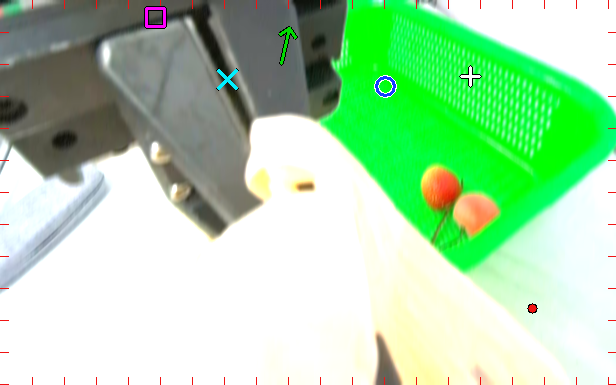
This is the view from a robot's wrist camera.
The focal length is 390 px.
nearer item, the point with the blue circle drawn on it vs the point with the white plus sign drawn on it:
The point with the white plus sign drawn on it
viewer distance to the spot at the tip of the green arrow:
93 millimetres
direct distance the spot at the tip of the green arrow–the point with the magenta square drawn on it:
31 millimetres
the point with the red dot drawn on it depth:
332 millimetres
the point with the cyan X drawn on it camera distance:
94 millimetres
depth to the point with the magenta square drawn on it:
87 millimetres
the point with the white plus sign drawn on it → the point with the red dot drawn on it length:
236 millimetres
